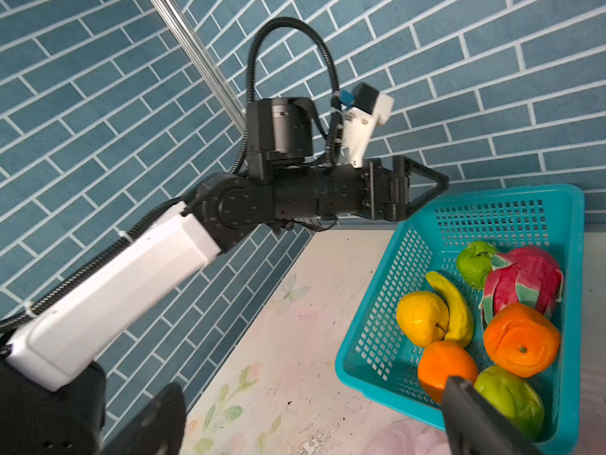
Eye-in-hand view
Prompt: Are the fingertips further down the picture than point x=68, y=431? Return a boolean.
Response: False.

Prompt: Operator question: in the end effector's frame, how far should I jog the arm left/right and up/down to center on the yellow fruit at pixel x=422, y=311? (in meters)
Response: Right: 0.173 metres, down: 0.236 metres.

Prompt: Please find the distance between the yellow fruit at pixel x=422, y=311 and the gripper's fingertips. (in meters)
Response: About 0.412 metres.

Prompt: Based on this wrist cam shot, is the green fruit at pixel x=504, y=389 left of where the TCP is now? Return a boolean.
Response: False

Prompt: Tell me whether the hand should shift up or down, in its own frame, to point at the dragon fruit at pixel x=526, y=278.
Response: Down.

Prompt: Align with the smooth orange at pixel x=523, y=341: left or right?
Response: Right.

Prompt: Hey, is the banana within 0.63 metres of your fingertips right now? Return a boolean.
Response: True

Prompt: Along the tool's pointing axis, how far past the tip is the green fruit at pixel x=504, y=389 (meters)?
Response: About 0.158 metres.

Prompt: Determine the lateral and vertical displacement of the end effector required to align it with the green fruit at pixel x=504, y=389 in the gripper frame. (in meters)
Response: Right: 0.215 metres, down: 0.219 metres.

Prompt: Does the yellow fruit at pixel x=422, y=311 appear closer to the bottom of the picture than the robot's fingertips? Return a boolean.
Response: False.

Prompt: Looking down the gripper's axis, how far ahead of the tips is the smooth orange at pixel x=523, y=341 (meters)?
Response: About 0.189 metres.

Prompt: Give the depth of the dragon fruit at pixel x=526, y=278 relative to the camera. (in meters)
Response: About 0.397 metres.

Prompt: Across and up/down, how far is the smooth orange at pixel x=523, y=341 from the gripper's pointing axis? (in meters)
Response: Right: 0.244 metres, down: 0.185 metres.

